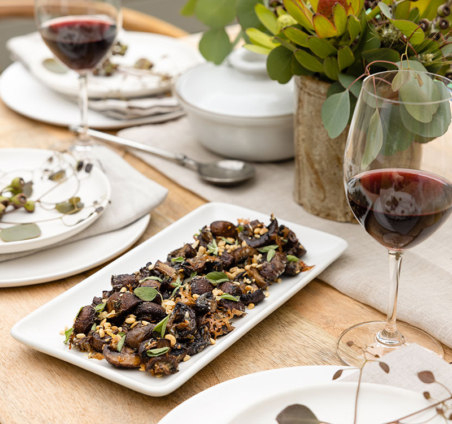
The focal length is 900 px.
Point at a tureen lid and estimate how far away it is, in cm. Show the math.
Location: (236, 88)
Edge pixels: (177, 81), (292, 94)
Size in the image = √((292 - 177)² + (94 - 81)²) = 116 px
Physical size ≈ 13.0 cm
Distance from the camera = focal length · physical size / size in the image = 900 · 13.0 / 116 = 100.9 cm
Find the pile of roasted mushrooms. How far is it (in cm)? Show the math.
Location: (186, 295)
Edge pixels: (69, 346), (295, 236)
Size in the image = √((295 - 69)² + (346 - 236)²) = 251 px
Physical size ≈ 20.8 cm
Distance from the camera = focal length · physical size / size in the image = 900 · 20.8 / 251 = 74.6 cm
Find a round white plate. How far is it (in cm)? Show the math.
Location: (118, 82)
Edge pixels: (15, 55), (201, 61)
Size in the image = √((201 - 15)² + (61 - 55)²) = 186 px
Physical size ≈ 25.3 cm
Distance from the camera = focal length · physical size / size in the image = 900 · 25.3 / 186 = 122.4 cm
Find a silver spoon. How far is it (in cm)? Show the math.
Location: (203, 169)
Edge pixels: (69, 127), (252, 176)
Size in the image = √((252 - 69)² + (176 - 127)²) = 189 px
Physical size ≈ 21.2 cm
Distance from the camera = focal length · physical size / size in the image = 900 · 21.2 / 189 = 101.0 cm
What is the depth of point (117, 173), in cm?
98.2
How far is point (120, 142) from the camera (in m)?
1.07
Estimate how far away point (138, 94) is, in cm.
114.3
